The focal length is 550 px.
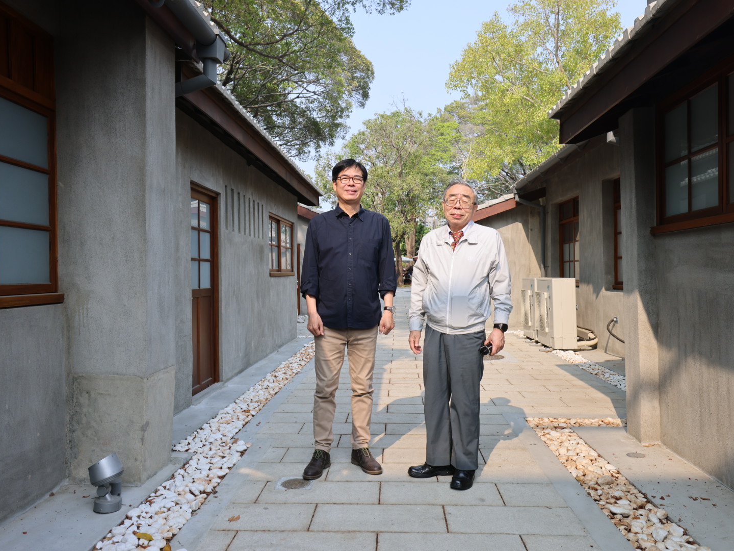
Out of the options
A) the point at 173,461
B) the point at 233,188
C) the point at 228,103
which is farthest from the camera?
the point at 233,188

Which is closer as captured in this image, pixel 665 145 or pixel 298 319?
pixel 665 145

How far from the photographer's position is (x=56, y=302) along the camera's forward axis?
3.26m

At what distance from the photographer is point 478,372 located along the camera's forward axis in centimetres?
332

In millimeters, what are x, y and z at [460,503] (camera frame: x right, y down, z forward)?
(520, 1272, 3069)

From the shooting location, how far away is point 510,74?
18.2 m

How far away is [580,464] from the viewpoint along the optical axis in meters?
3.74

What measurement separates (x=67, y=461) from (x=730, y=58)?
15.1ft

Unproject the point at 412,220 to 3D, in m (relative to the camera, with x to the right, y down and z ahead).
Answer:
(2.64, -3.17, 31.85)

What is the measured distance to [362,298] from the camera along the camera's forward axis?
3509 mm

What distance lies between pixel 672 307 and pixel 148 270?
3.53 meters

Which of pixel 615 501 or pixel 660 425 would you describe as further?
pixel 660 425

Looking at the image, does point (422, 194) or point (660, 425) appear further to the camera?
point (422, 194)

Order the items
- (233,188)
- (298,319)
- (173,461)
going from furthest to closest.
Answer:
(298,319), (233,188), (173,461)

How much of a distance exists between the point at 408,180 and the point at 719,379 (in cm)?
2731

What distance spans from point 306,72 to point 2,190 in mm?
13855

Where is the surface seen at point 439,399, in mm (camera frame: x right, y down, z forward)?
(446, 758, 3375)

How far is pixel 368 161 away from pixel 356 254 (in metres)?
29.4

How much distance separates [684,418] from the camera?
3.72 m

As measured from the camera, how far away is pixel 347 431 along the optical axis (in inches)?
176

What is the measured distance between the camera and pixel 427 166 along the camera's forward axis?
32161 millimetres

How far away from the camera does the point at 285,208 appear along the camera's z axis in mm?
10835

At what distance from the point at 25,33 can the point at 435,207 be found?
31.2 metres
